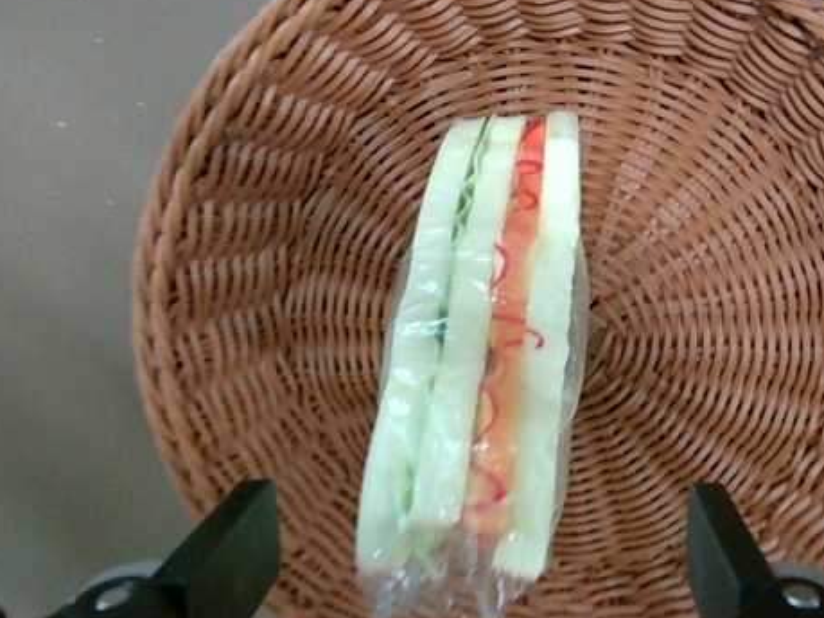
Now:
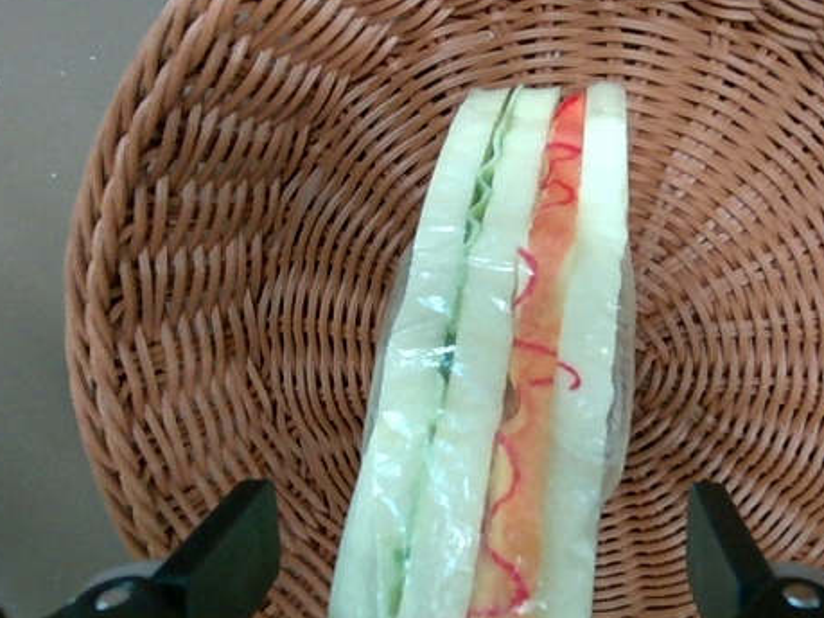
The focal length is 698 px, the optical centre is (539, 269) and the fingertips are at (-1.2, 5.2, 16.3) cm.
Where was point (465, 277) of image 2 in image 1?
[454, 267]
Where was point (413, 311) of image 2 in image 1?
[414, 295]
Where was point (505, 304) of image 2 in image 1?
[485, 286]
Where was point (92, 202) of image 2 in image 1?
[153, 221]
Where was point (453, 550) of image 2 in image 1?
[448, 461]
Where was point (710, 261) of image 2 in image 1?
[655, 251]
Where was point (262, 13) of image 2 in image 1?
[287, 67]
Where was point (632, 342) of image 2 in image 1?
[588, 315]
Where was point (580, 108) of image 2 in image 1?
[541, 132]
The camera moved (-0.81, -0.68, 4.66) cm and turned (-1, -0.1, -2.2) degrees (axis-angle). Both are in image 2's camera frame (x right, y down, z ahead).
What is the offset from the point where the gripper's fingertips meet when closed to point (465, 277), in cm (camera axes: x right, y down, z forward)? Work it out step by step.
Same point in image 1: (454, 267)
Lens distortion: small
With the camera's turn undone = (454, 267) rotated by (1, 0.1, 2.2) degrees = (456, 252)
Disparity in y = 252 - 277 = -25 px
Pixels from centre = 252 - 269 = -17 px
Depth = (focal length * move down - pixels from centre * move ahead) / disparity = (698 * (-0.68) - (-17) * 4.66) / (-25) = (-474.64 - (-79.22)) / (-25) = -395.42 / (-25) = 15.8 cm
Right of the camera = (x - centre x) * depth / focal length = (465 - 539) * 15.8 / 698 = -1.7 cm
Down from the camera = (y - centre y) * depth / focal length = (277 - 269) * 15.8 / 698 = 0.2 cm
Offset = (right, down, depth) - fingertips = (-1.7, 0.2, 15.8) - (-1.2, 5.2, 16.3) = (-0.5, -5.0, -0.5) cm
Is that point where the fingertips would close? no
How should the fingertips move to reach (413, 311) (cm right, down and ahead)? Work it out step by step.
Same point in image 1: (414, 295)
Lens distortion: small
With the camera's turn undone = (414, 295) rotated by (1, 0.1, 2.2) degrees = (415, 278)
Disparity in y = 278 - 311 = -33 px
Pixels from centre = 278 - 269 = 9 px
Depth = (focal length * move down - pixels from centre * move ahead) / disparity = (698 * (-0.68) - 9 * 4.66) / (-33) = (-474.64 - 41.94) / (-33) = -516.58 / (-33) = 15.7 cm
Right of the camera = (x - centre x) * depth / focal length = (413 - 539) * 15.7 / 698 = -2.8 cm
Down from the camera = (y - centre y) * depth / focal length = (311 - 269) * 15.7 / 698 = 0.9 cm
Offset = (right, down, depth) - fingertips = (-2.8, 0.9, 15.7) - (-1.2, 5.2, 16.3) = (-1.6, -4.3, -0.6) cm
Is that point where the fingertips would close? no
